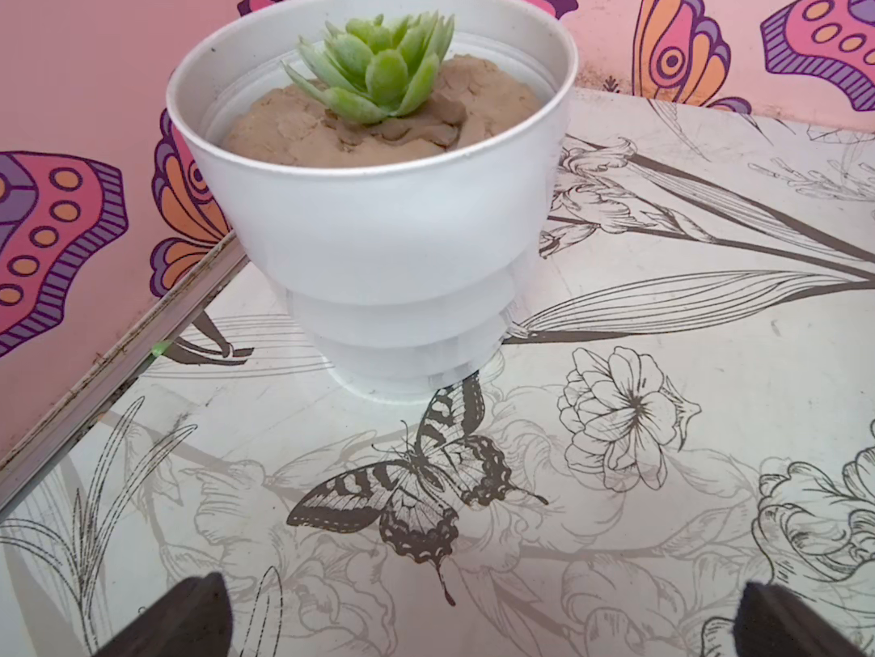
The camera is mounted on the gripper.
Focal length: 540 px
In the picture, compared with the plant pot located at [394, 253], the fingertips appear lower.
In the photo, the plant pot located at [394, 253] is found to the left of the gripper.
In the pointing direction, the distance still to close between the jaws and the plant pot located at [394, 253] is 8.1 cm.
